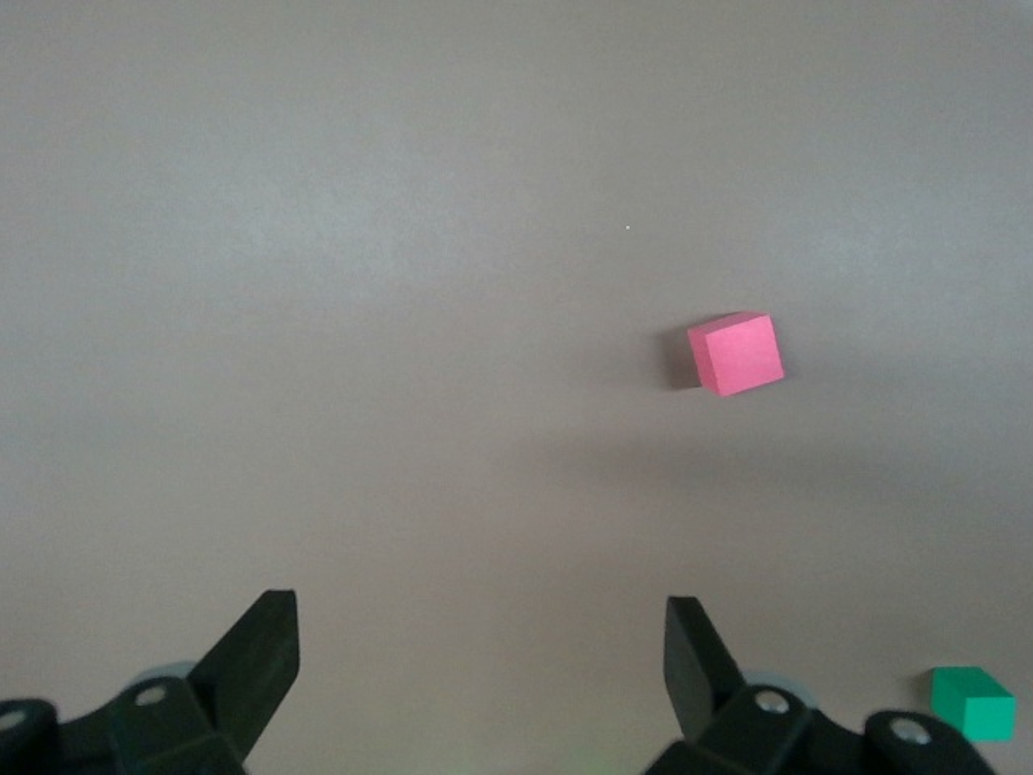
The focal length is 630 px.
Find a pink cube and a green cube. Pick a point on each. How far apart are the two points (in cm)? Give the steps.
Pink cube: pixel (736, 346), depth ≈ 55.1 cm
Green cube: pixel (974, 703), depth ≈ 62.6 cm
Difference across the image ≈ 44.3 cm
Depth difference = 62.6 - 55.1 = 7.5 cm
Distance = √(difference across the image² + depth difference²) = √(44.3² + 7.5²) = 44.9 cm
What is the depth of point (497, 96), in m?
0.572
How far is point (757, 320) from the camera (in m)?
0.548
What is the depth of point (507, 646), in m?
0.668
